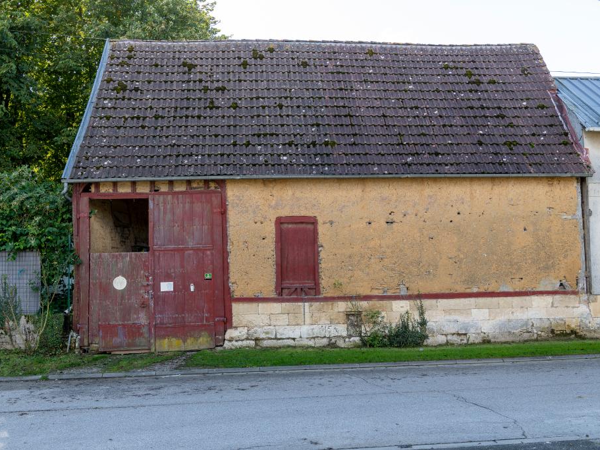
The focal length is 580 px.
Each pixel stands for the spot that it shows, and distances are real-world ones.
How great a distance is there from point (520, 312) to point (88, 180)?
365 inches

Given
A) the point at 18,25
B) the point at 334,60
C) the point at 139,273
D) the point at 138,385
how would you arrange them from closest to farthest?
the point at 138,385 → the point at 139,273 → the point at 334,60 → the point at 18,25

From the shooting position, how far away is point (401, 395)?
8.16m

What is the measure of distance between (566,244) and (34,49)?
17967 millimetres

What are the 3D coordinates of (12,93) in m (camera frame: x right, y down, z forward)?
(-9.27, -4.25, 18.69)

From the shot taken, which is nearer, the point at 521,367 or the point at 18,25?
the point at 521,367

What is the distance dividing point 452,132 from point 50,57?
15920 mm

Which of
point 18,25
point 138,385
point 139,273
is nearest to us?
point 138,385

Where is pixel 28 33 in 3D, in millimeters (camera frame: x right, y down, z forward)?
(-9138, -6454, 19505)

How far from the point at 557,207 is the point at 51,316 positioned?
10650mm

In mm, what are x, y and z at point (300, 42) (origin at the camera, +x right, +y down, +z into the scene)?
(0, -4738, 15016)

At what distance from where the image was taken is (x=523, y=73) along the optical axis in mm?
14579

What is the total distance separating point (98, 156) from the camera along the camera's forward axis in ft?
38.5

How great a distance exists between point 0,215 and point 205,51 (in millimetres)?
6248

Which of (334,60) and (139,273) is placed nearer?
(139,273)

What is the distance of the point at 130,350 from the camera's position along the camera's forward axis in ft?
38.0

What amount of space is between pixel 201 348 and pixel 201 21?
16.7 m

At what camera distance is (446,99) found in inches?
538

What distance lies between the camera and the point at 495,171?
12.0 m

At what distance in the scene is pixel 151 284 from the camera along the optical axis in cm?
1171

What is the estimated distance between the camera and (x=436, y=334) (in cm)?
1204

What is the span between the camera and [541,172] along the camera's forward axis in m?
12.1

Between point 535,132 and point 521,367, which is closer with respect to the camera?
point 521,367
